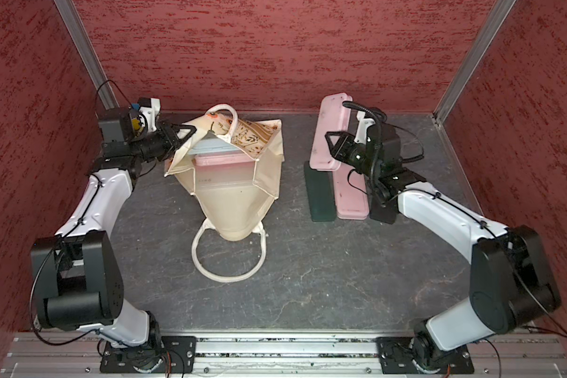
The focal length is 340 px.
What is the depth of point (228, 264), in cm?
88.8
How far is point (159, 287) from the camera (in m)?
0.851
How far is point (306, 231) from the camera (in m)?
0.951
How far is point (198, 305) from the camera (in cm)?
82.6
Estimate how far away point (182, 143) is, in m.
0.797
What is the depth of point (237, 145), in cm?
80.4
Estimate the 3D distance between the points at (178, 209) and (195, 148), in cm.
18.2
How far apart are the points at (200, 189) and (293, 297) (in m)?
0.389
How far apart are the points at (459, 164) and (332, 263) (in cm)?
60.7
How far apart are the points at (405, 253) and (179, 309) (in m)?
0.601
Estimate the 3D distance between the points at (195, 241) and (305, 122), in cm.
58.8
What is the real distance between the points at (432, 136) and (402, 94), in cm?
18.1
